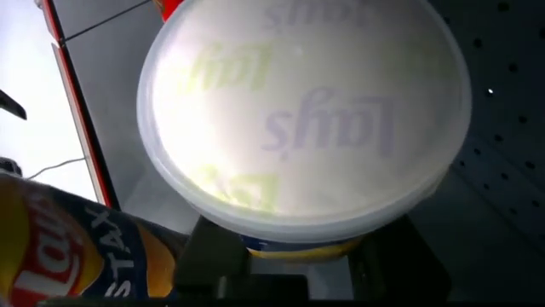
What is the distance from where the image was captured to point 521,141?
192 mm

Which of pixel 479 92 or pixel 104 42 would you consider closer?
pixel 479 92

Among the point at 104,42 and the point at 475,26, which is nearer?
the point at 475,26

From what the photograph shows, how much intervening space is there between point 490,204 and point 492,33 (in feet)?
0.47

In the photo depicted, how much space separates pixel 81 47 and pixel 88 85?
7.9 centimetres

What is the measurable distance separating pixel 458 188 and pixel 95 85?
0.42 m

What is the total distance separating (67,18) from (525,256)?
2.049ft

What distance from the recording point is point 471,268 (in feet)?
0.73

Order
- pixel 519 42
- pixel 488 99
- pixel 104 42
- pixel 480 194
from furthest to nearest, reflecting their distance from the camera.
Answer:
pixel 104 42, pixel 480 194, pixel 488 99, pixel 519 42

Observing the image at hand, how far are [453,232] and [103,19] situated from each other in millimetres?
518

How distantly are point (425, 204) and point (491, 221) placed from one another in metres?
0.05

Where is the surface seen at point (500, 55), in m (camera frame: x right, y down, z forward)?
(0.146, -0.063, 0.175)

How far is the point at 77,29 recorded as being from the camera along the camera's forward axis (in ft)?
1.35

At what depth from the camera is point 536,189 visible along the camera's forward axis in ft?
0.66

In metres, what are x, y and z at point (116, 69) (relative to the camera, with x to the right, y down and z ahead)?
(-0.202, -0.112, 0.365)

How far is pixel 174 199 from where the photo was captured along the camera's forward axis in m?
0.28

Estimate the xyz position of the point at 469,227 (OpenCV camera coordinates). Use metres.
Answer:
(0.170, 0.061, 0.236)

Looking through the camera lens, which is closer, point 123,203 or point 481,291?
point 481,291

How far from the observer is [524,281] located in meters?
0.22

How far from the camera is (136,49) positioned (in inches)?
14.89

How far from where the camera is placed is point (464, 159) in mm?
241

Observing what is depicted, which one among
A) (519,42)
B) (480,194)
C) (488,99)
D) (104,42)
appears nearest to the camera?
(519,42)

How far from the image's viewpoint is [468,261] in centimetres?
22.5
